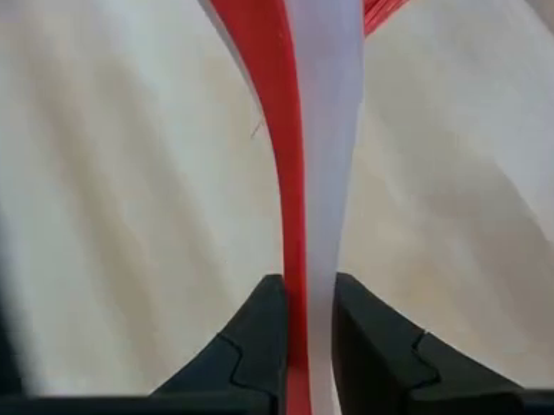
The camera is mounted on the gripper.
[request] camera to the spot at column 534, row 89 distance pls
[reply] 189 mm
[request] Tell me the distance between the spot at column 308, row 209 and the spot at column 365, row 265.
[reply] 112 mm
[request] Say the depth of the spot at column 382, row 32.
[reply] 214 mm
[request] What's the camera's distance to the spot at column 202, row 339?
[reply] 230 mm
